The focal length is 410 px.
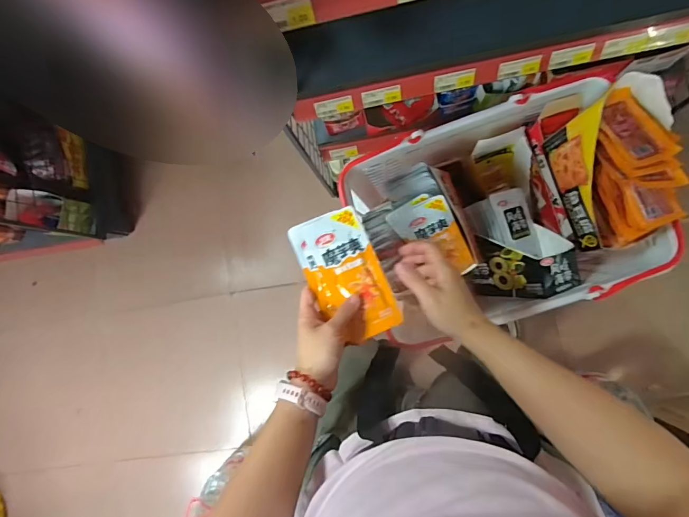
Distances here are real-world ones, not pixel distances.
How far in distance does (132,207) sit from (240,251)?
0.399m

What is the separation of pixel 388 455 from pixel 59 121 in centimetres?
141.9

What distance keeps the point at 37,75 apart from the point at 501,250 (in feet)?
4.421

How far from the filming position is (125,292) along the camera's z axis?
135.6cm

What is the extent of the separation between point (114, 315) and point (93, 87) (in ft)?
2.401

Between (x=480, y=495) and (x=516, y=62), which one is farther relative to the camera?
(x=516, y=62)

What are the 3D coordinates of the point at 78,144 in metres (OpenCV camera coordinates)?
(-0.785, -0.337, 1.205)

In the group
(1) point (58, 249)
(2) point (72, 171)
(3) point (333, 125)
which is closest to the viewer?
(3) point (333, 125)

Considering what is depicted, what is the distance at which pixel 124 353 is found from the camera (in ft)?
4.518

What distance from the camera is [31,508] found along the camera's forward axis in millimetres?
1385

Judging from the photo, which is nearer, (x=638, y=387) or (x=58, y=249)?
(x=638, y=387)

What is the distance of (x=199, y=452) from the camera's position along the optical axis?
1.349m

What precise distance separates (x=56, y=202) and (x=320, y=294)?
108.0cm

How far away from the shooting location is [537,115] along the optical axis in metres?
0.654

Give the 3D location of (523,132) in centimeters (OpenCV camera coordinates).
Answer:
(28.7, -20.2, 65.6)

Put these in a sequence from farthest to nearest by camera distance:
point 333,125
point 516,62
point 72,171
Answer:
point 72,171 → point 333,125 → point 516,62

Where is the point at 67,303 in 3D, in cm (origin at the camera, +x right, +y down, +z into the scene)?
(-94.8, 15.3, 139.9)

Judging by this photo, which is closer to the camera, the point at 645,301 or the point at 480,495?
the point at 480,495

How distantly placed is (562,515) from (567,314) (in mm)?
1218

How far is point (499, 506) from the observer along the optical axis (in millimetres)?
294

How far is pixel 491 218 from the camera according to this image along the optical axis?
66.2 centimetres

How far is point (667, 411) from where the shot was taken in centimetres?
114.7

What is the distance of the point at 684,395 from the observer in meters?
1.158
